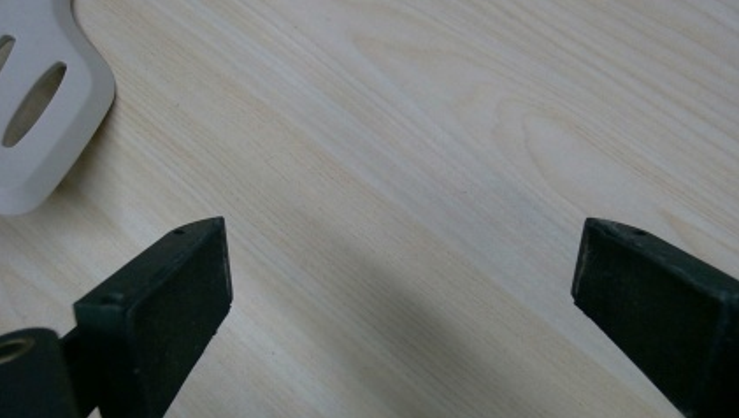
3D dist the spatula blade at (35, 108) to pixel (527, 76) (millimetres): 219
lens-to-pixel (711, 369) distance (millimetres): 64
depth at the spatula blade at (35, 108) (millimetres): 163
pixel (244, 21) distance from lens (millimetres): 184
